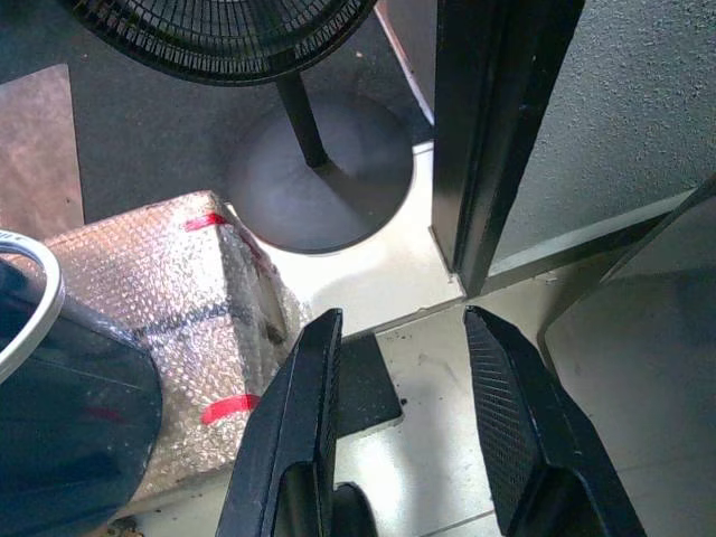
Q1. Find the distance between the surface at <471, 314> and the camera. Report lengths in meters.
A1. 0.111

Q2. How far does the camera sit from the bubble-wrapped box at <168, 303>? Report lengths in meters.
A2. 0.493

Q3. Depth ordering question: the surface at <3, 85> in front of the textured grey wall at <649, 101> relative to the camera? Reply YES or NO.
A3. NO

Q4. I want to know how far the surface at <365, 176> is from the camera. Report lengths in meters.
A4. 0.805

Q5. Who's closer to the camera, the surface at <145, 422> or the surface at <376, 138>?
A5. surface at <145, 422>

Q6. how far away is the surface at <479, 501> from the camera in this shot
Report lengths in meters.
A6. 0.667

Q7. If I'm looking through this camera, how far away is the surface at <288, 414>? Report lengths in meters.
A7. 0.075

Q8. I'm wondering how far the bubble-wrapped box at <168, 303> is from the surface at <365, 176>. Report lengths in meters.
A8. 0.429

